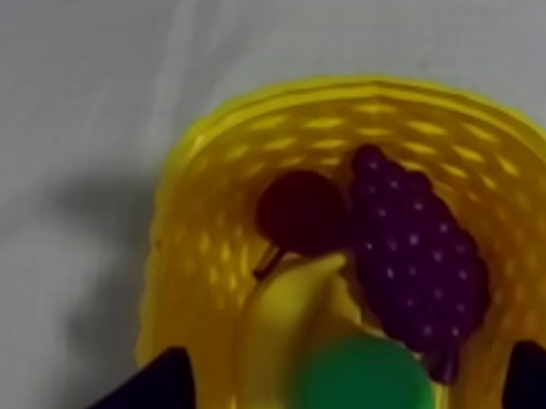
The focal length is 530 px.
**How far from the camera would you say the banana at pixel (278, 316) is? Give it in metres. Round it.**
0.31 metres

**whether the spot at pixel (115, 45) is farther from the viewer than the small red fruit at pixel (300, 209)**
yes

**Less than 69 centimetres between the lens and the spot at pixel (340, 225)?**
yes

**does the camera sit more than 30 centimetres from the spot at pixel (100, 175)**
yes

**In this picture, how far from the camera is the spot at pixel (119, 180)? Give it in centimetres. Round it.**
38 centimetres

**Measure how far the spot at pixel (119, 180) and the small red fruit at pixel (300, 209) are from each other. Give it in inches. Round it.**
6 inches

